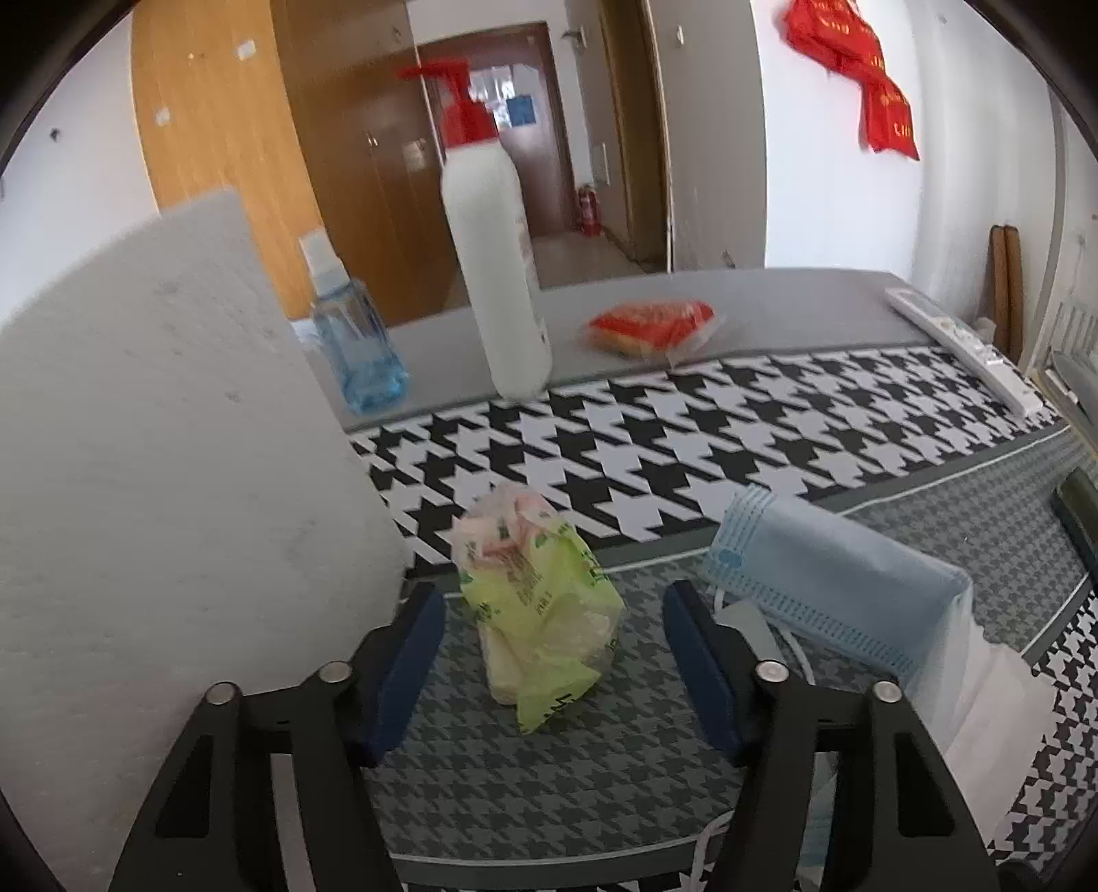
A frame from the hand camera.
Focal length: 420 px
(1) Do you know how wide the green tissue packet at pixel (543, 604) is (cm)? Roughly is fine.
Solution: 4
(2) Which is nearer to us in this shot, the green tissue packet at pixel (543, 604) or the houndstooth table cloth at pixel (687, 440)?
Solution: green tissue packet
